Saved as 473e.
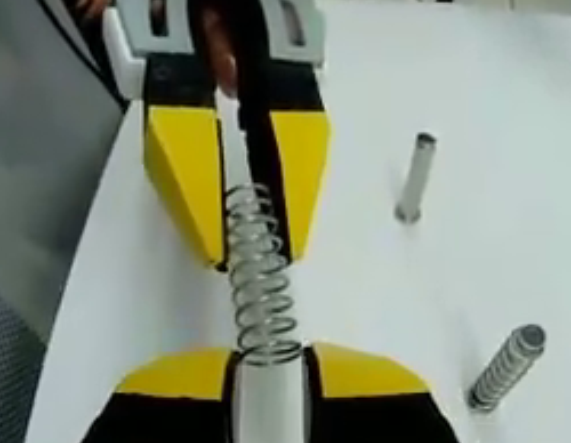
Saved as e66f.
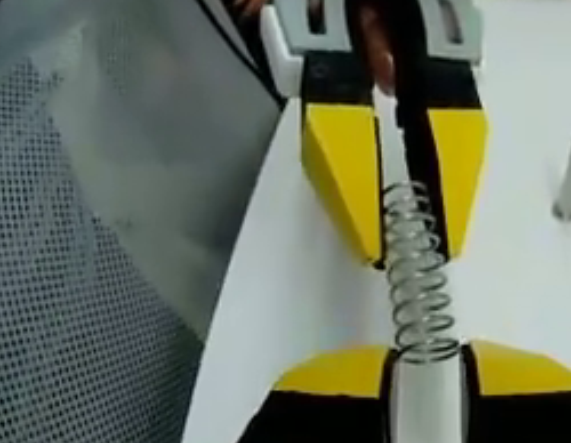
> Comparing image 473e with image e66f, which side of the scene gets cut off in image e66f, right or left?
right
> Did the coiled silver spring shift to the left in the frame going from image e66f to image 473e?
yes
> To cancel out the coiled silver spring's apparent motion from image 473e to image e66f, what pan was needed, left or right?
right
